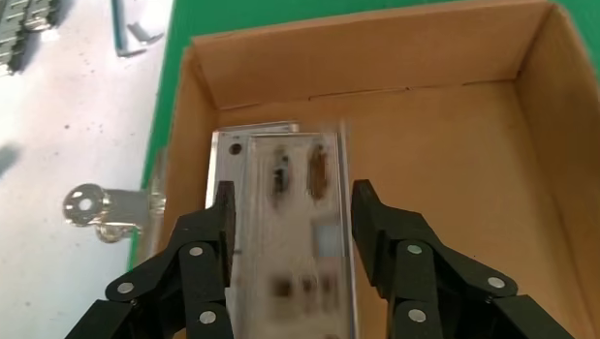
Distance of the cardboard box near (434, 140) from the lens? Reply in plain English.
The depth of the cardboard box near (434, 140) is 9.0 in.

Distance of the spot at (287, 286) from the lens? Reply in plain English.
The depth of the spot at (287, 286) is 7.4 in.

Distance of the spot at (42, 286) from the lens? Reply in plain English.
The depth of the spot at (42, 286) is 13.3 in.

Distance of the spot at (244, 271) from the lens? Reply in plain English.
The depth of the spot at (244, 271) is 7.6 in.

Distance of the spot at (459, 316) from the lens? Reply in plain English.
The depth of the spot at (459, 316) is 4.5 in.

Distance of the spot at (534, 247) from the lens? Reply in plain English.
The depth of the spot at (534, 247) is 7.8 in.

